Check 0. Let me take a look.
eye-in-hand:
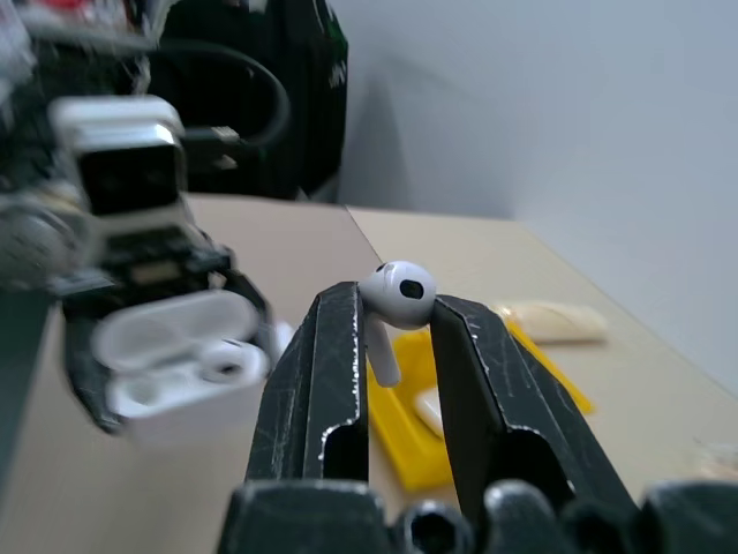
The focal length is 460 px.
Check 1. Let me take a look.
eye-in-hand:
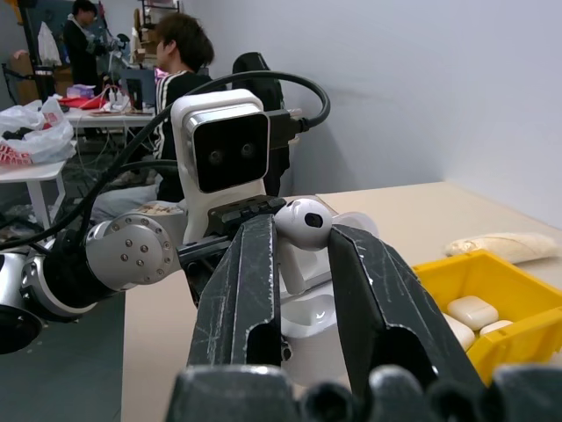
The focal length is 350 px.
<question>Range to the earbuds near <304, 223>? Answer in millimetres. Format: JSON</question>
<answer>{"answer_mm": 95}</answer>
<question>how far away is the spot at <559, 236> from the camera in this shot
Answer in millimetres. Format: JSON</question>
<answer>{"answer_mm": 612}</answer>
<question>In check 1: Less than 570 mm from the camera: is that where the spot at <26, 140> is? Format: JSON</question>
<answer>{"answer": false}</answer>
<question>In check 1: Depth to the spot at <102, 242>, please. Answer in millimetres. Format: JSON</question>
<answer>{"answer_mm": 259}</answer>
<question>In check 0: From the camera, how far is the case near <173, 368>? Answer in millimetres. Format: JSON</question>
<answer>{"answer_mm": 158}</answer>
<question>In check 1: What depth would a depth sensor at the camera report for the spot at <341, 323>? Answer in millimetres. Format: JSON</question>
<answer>{"answer_mm": 81}</answer>
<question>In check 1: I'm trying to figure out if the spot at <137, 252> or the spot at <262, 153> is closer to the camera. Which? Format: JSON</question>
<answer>{"answer": "spot at <262, 153>"}</answer>
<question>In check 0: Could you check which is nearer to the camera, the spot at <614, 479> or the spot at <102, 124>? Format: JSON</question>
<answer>{"answer": "spot at <614, 479>"}</answer>
